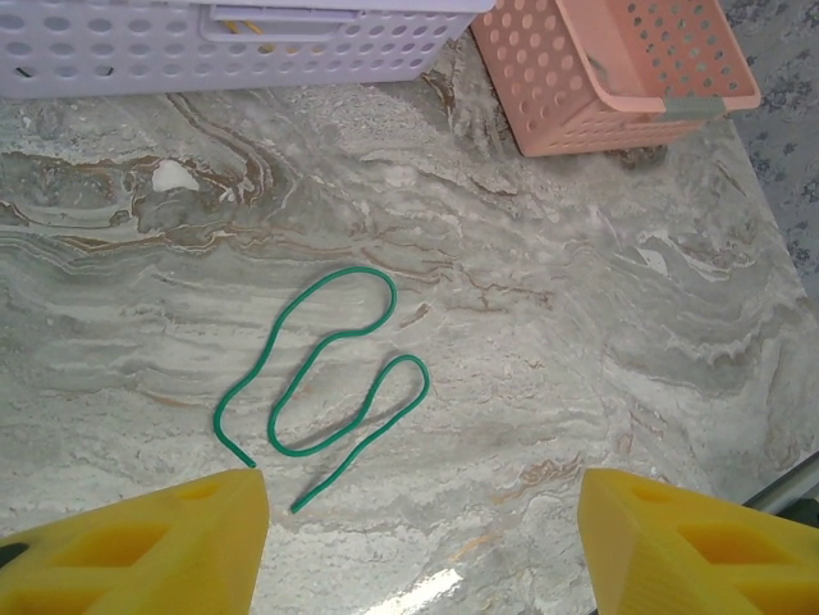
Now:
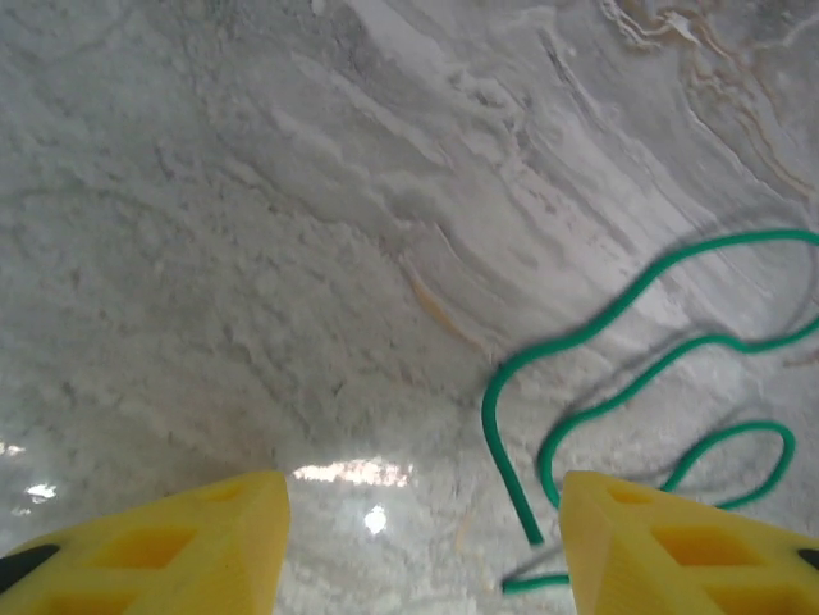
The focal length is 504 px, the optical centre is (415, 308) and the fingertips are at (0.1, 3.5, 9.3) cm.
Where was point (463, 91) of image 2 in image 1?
[129, 314]
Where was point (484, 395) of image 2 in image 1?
[213, 423]
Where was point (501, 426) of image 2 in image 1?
[236, 433]
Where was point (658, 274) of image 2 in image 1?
[280, 328]
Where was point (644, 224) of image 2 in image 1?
[257, 312]
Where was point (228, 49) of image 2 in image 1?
[22, 355]
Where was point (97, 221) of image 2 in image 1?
out of view
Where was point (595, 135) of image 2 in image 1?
[205, 294]
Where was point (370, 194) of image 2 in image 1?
[109, 372]
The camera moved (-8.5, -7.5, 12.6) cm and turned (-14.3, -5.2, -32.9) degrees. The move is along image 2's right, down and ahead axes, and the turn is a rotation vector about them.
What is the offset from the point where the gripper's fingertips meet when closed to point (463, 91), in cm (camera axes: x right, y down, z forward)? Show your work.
Same point in image 1: (129, 314)
Lens distortion: small
Without the rotation = (129, 314) rotated by (14.3, 5.2, 32.9) degrees = (247, 46)
Disparity in x = 247 − 463 = -216 px
Pixels from centre = 247 − 415 = -168 px
Depth = (focal length × move right − pixels from centre × move ahead) ÷ disparity = (504 × (-8.5) − (-168) × 12.6) ÷ (-216) = (-4284 − (-2116.8)) ÷ (-216) = -2167.2 ÷ (-216) = 10.0 cm
Right of the camera = (x − centre x) × depth ÷ focal length = (463 − 415) × 10.0 ÷ 504 = 1.0 cm
Down from the camera = (y − centre y) × depth ÷ focal length = (91 − 308) × 10.0 ÷ 504 = -4.3 cm
From the fingertips = (right, down, depth) − fingertips = (1.0, -4.3, 10.0) − (0.1, 3.5, 9.3) = (0.9, -7.8, 0.7) cm
Between the fingers? no
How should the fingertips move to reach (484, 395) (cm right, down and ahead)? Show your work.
Same point in image 1: (213, 423)
Lens distortion: small
Without the rotation = (213, 423) rotated by (14.3, 5.2, 32.9) degrees = (268, 189)
Disparity in x = 268 − 484 = -216 px
Pixels from centre = 268 − 415 = -147 px
Depth = (focal length × move right − pixels from centre × move ahead) ÷ disparity = (504 × (-8.5) − (-147) × 12.6) ÷ (-216) = (-4284 − (-1852.2)) ÷ (-216) = -2431.8 ÷ (-216) = 11.3 cm
Right of the camera = (x − centre x) × depth ÷ focal length = (484 − 415) × 11.3 ÷ 504 = 1.5 cm
Down from the camera = (y − centre y) × depth ÷ focal length = (395 − 308) × 11.3 ÷ 504 = 2.0 cm
From the fingertips = (right, down, depth) − fingertips = (1.5, 2.0, 11.3) − (0.1, 3.5, 9.3) = (1.4, -1.5, 2.0) cm
Between the fingers? no
